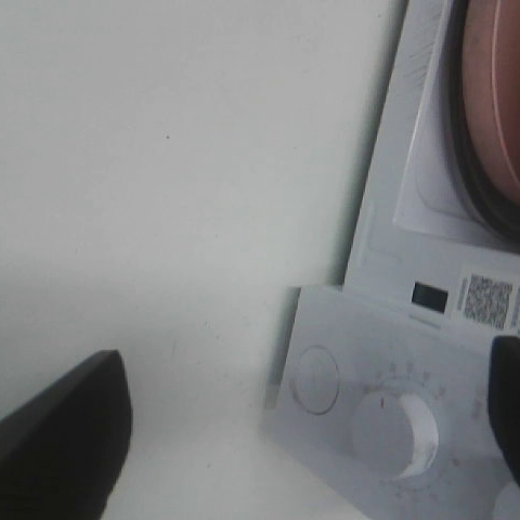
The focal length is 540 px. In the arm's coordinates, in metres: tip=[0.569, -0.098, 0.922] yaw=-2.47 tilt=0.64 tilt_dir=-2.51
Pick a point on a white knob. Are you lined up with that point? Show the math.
White knob: at (393, 427)
Going straight down, the gripper lands at: (70, 197)
Gap right in the picture ≈ 0.089 m
Gap up in the picture ≈ -0.091 m
Picture right, in the arm's axes = (cos(yaw), sin(yaw)) = (cos(-2.47), sin(-2.47)) = (-0.783, -0.622)
Picture up, in the arm's axes = (-sin(yaw), cos(yaw)) = (0.622, -0.783)
Move = gap right × picture right + gap up × picture up = 0.089 × (-0.783, -0.622) + (-0.091) × (0.622, -0.783) = (-0.126, 0.016) m
New position = tip + move = (0.569, -0.098) + (-0.126, 0.016) = (0.443, -0.082) m
Length of the move = √((-0.126)² + 0.016²) = 0.127 m
Lined up (within 0.02 m)? 0.127 ≥ 0.02, so no
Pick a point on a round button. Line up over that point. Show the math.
Round button: at (316, 374)
Going straight down, the gripper lands at: (70, 197)
Gap right in the picture ≈ 0.100 m
Gap up in the picture ≈ -0.106 m
Picture right, in the arm's axes = (cos(yaw), sin(yaw)) = (cos(-2.47), sin(-2.47)) = (-0.783, -0.622)
Picture up, in the arm's axes = (-sin(yaw), cos(yaw)) = (0.622, -0.783)
Move = gap right × picture right + gap up × picture up = 0.100 × (-0.783, -0.622) + (-0.106) × (0.622, -0.783) = (-0.144, 0.021) m
New position = tip + move = (0.569, -0.098) + (-0.144, 0.021) = (0.425, -0.077) m
Length of the move = √((-0.144)² + 0.021²) = 0.146 m
Lined up before the move (within 0.02 m)? 0.146 ≥ 0.02, so no
